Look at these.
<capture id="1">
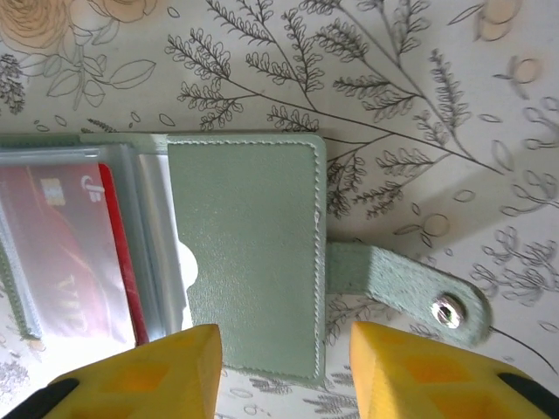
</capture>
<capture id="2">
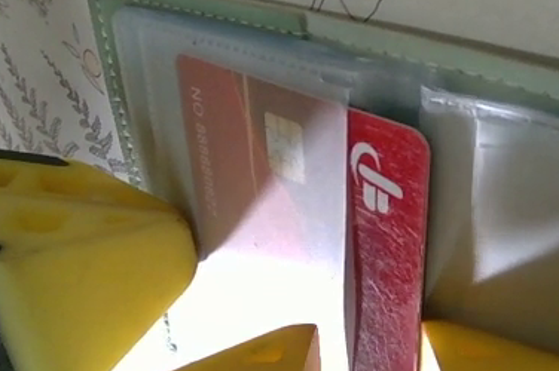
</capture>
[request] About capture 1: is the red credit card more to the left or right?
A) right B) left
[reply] B
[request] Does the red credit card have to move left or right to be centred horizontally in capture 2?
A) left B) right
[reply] A
